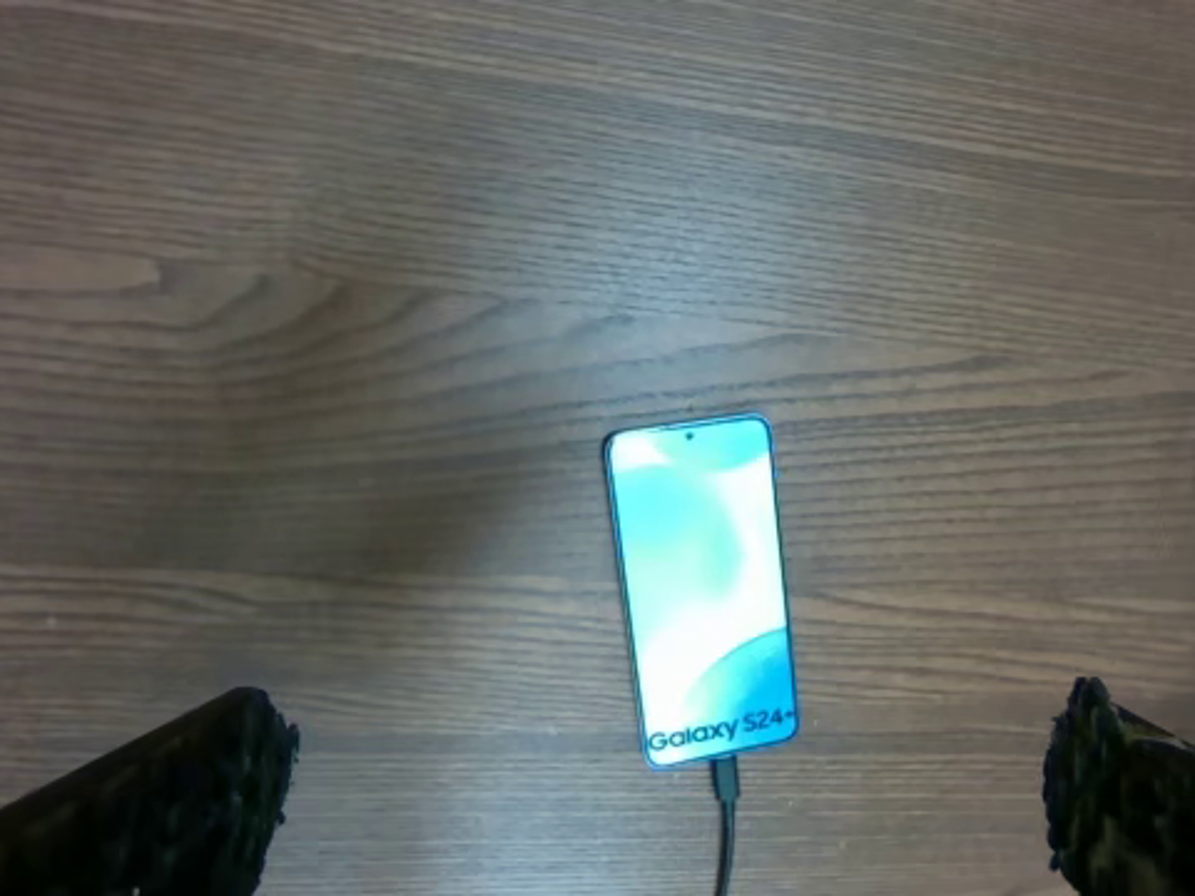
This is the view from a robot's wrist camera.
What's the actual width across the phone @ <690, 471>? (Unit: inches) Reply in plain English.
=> To fit around the phone @ <690, 471>, the fingers should spread 2.9 in.
